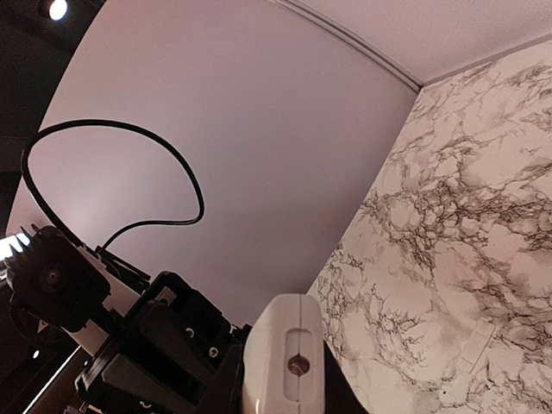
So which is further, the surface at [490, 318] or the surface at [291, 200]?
the surface at [291, 200]
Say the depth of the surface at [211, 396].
6.1 cm
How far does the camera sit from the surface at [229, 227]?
77.0 cm
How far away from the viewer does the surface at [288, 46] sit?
72.4 cm
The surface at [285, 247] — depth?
78.3 cm
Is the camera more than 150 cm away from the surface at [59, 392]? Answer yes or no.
yes
